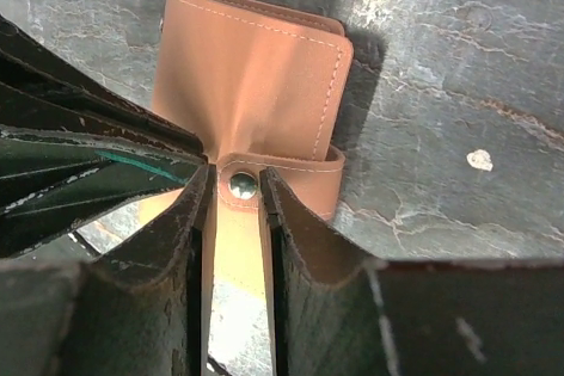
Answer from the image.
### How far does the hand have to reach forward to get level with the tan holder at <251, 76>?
3 cm

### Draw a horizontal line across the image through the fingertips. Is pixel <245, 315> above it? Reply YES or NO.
NO

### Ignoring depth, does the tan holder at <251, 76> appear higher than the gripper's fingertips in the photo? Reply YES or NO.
YES

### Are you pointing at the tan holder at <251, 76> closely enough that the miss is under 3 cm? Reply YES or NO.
YES

